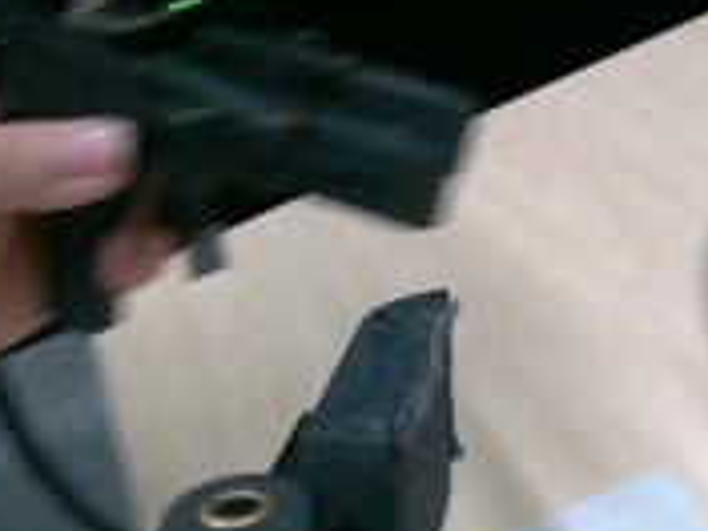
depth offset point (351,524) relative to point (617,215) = -35.3 cm.
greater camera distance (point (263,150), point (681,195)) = Point (681,195).
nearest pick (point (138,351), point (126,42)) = Point (126,42).
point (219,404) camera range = 41.1 cm.
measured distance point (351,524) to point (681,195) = 39.1 cm.
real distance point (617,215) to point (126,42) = 25.7 cm.
